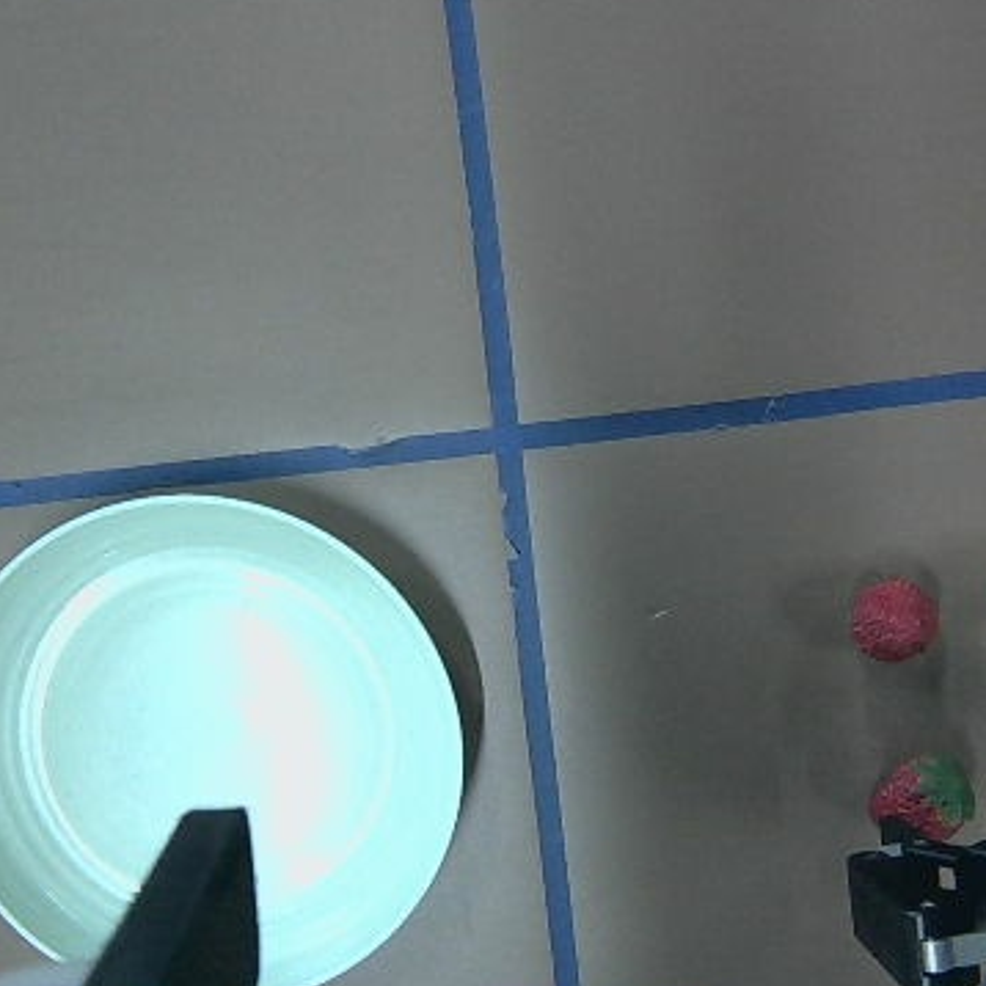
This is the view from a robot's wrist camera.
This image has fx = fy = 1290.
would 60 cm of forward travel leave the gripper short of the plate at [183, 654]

No

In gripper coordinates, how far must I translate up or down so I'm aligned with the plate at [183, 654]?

Down 7.8 cm

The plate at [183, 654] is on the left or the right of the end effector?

Left

